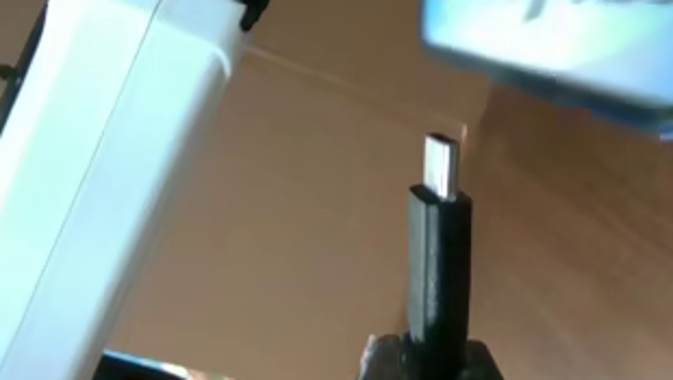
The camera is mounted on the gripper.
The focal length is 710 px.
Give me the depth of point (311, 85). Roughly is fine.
~0.86 meters

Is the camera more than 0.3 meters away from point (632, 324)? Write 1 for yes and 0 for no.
1

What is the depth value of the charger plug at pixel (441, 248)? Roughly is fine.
~0.09 meters

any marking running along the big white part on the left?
a thin straight seam line

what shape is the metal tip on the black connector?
flat and rectangular

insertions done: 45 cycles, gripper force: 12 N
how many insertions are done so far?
45 cycles

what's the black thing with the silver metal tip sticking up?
a cable connector plug

